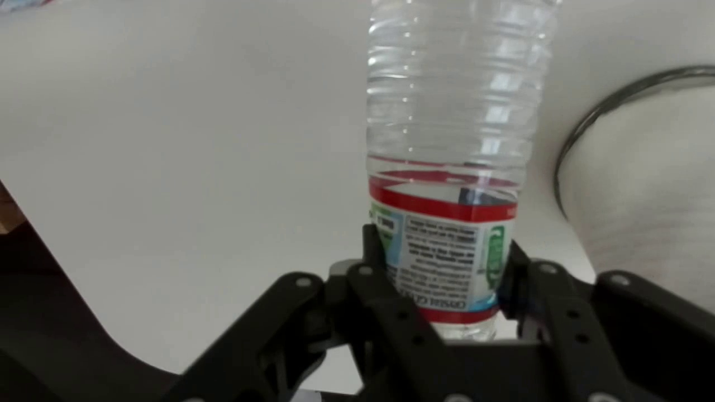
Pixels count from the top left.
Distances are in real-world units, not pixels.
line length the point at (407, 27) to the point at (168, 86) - 21.4 cm.
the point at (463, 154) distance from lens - 12.8 cm.
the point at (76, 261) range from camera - 41.6 cm.
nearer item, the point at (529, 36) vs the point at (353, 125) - The point at (529, 36).
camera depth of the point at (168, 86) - 28.1 cm.
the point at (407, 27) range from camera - 12.7 cm.
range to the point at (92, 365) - 120.1 cm.
